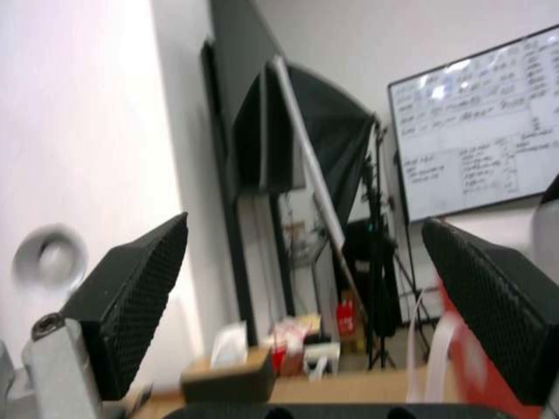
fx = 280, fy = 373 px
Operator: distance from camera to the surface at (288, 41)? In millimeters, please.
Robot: About 2517 millimeters.
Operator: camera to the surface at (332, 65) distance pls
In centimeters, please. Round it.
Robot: It's roughly 247 centimeters from the lens.
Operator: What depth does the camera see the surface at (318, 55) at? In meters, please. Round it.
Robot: 2.48 meters.
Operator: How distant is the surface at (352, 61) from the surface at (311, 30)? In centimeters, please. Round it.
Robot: My estimate is 42 centimeters.
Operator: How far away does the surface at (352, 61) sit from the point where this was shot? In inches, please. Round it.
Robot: It's roughly 96 inches from the lens.
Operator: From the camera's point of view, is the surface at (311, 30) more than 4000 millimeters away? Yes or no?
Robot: no
